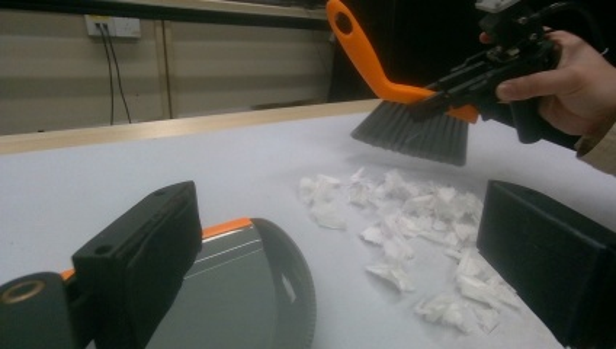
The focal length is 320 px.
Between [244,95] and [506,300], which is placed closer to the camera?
[506,300]

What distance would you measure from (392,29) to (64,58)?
128.6 cm

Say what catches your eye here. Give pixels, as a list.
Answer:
- brush (413, 131)

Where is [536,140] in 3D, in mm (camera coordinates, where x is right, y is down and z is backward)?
(254, -37, -345)

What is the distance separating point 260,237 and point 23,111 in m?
1.32

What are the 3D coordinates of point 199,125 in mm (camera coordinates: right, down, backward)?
(-158, -71, -465)

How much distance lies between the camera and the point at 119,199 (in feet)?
0.87

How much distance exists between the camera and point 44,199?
0.25 meters

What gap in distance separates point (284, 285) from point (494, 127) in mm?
544

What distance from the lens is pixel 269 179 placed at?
324mm

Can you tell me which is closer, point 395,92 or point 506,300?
point 506,300

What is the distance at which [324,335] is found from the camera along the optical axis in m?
0.19

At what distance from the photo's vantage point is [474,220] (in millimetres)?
307

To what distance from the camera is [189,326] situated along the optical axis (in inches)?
6.99

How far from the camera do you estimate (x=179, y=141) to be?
0.37 m

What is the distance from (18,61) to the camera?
1.03 metres

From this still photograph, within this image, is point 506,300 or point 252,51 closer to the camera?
point 506,300

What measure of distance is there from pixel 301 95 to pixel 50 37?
1.16 m
